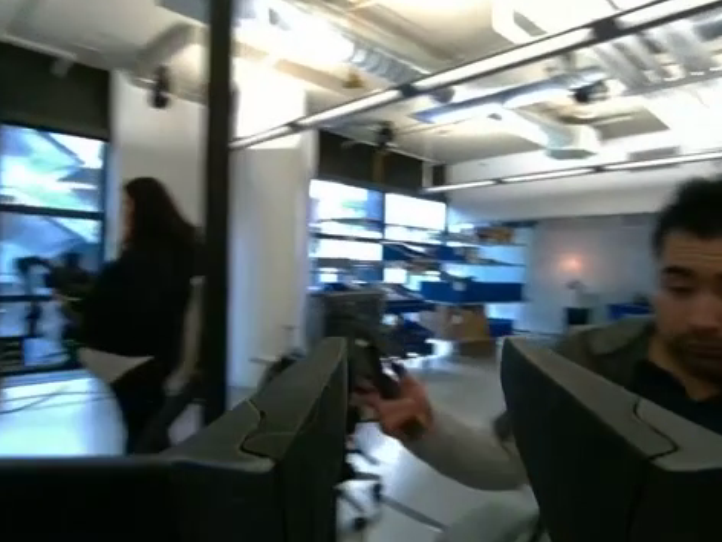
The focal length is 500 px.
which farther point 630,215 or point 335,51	point 630,215
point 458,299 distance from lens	5.77m
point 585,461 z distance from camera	0.07m
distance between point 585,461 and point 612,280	5.66m
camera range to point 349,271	5.43m
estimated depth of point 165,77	4.15m
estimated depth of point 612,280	5.09m
